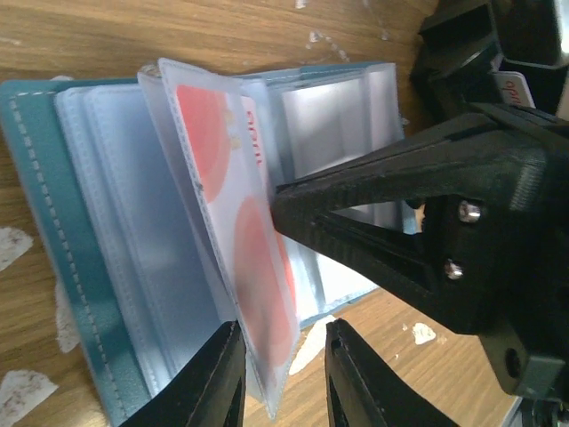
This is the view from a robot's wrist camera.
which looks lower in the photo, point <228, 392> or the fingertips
Point <228, 392>.
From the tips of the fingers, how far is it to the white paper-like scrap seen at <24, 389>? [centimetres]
6.8 cm.
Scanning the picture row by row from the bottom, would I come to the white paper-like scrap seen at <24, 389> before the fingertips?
Yes.
